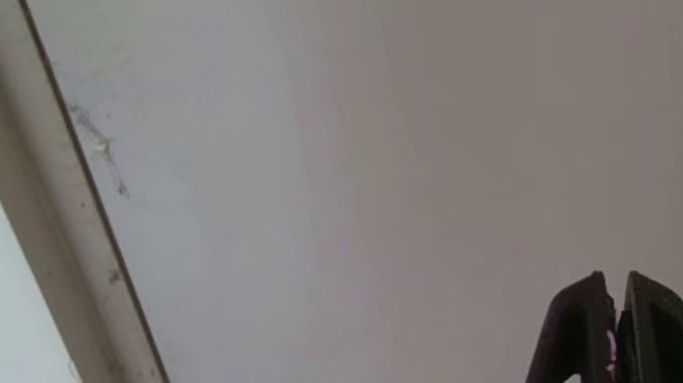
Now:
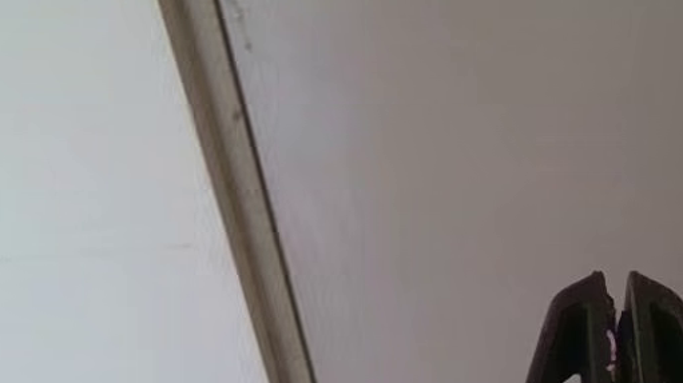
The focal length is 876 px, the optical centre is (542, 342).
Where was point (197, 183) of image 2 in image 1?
[59, 373]
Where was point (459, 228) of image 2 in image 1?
out of view
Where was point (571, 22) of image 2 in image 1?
[590, 149]
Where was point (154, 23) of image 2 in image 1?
out of view
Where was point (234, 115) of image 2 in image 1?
[110, 277]
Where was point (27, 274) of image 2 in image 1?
out of view
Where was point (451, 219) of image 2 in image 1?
out of view
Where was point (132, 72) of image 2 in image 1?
out of view
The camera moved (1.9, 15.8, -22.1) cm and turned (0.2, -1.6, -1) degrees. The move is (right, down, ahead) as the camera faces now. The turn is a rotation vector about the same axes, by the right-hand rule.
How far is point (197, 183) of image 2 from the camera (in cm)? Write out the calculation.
Same point in image 1: (59, 373)
Lens distortion: small
With the camera's turn undone = (59, 373) rotated by (-0.2, 1.6, 1) degrees = (90, 367)
Disparity in y = 367 − 183 = 184 px
Pixels from centre = 367 − 342 = 25 px
Depth = (focal length × move down − pixels from centre × move ahead) ÷ disparity = (876 × 15.8 − 25 × (-22.1)) ÷ 184 = (13840.8 − (-552.5)) ÷ 184 = 14393.3 ÷ 184 = 78.2 cm
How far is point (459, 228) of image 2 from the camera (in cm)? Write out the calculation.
Same point in image 1: out of view, so can't triangulate
Depth ≈ 83.0 cm
